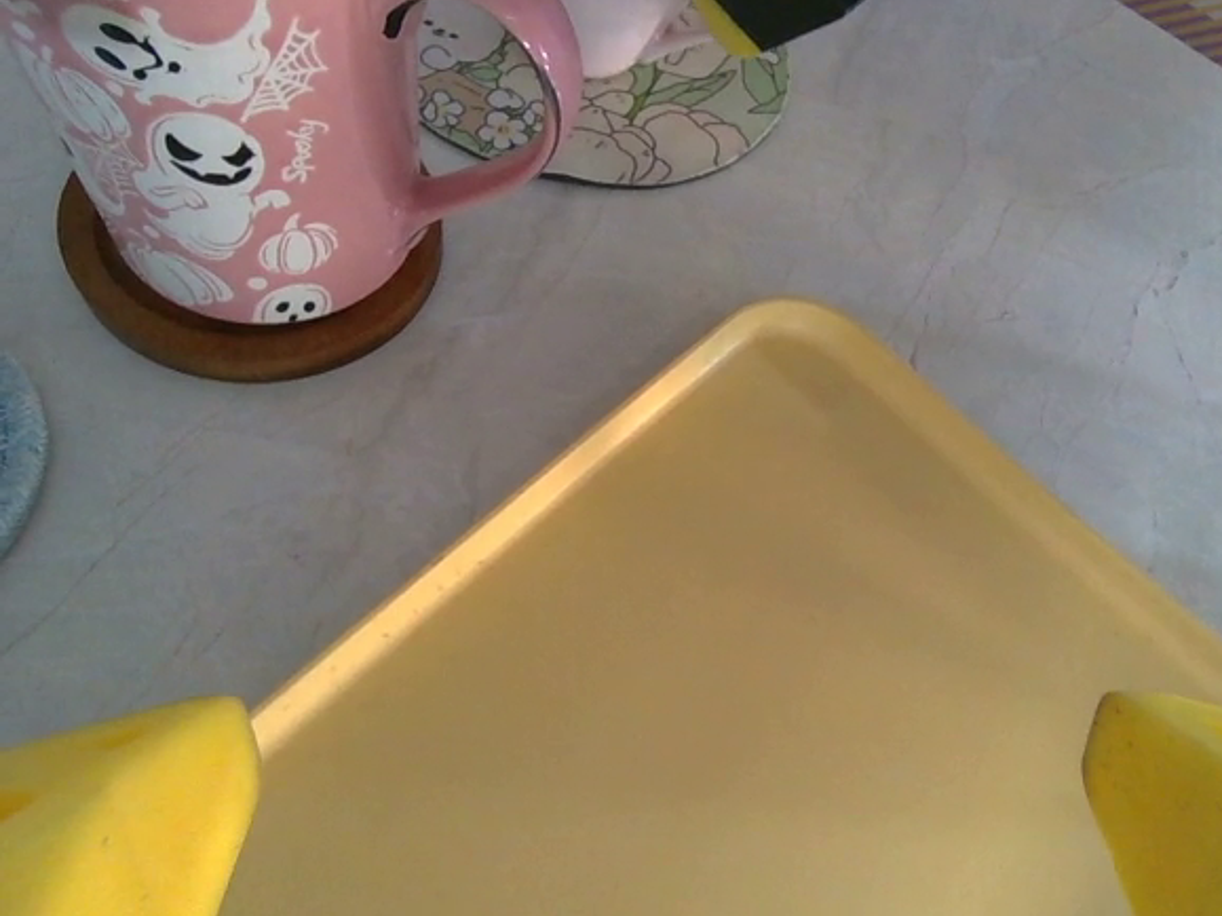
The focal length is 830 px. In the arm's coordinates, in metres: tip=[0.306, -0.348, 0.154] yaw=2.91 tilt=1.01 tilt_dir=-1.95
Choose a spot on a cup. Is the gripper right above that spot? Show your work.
Cup: pixel (222, 68)
Where the gripper would land: (548, 840)
Gap right in the image ≈ -0.082 m
Gap up in the image ≈ 0.125 m
Image right, in the arm's axes = (cos(yaw), sin(yaw)) = (cos(2.91), sin(2.91)) = (-0.973, 0.230)
Image up, in the arm's axes = (-sin(yaw), cos(yaw)) = (-0.230, -0.973)
Move = gap right × image right + gap up × image up = -0.082 × (-0.973, 0.230) + 0.125 × (-0.230, -0.973) = (0.051, -0.140) m
Target = tip + move = (0.306, -0.348) + (0.051, -0.140) = (0.357, -0.488) m
Length of the move = √(0.051² + (-0.140)²) = 0.149 m
Lined up (within 0.02 m)? 0.149 ≥ 0.02, so no
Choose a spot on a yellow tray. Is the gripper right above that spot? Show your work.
Yellow tray: pixel (767, 670)
Where the gripper would land: (548, 840)
Gap right in the image ≈ 0.059 m
Gap up in the image ≈ 0.044 m
Image right, in the arm's axes = (cos(yaw), sin(yaw)) = (cos(2.91), sin(2.91)) = (-0.973, 0.230)
Image up, in the arm's axes = (-sin(yaw), cos(yaw)) = (-0.230, -0.973)
Move = gap right × image right + gap up × image up = 0.059 × (-0.973, 0.230) + 0.044 × (-0.230, -0.973) = (-0.068, -0.029) m
Target = tip + move = (0.306, -0.348) + (-0.068, -0.029) = (0.238, -0.377) m
Length of the move = √((-0.068)² + (-0.029)²) = 0.074 m
Lined up (within 0.02 m)? 0.074 ≥ 0.02, so no
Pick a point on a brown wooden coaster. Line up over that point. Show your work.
Brown wooden coaster: pixel (203, 347)
Where the gripper would land: (548, 840)
Gap right in the image ≈ -0.106 m
Gap up in the image ≈ 0.123 m
Image right, in the arm's axes = (cos(yaw), sin(yaw)) = (cos(2.91), sin(2.91)) = (-0.973, 0.230)
Image up, in the arm's axes = (-sin(yaw), cos(yaw)) = (-0.230, -0.973)
Move = gap right × image right + gap up × image up = -0.106 × (-0.973, 0.230) + 0.123 × (-0.230, -0.973) = (0.075, -0.144) m
Target = tip + move = (0.306, -0.348) + (0.075, -0.144) = (0.381, -0.492) m
Length of the move = √(0.075² + (-0.144)²) = 0.162 m
Already lined up (within 0.02 m)? 0.162 ≥ 0.02, so no
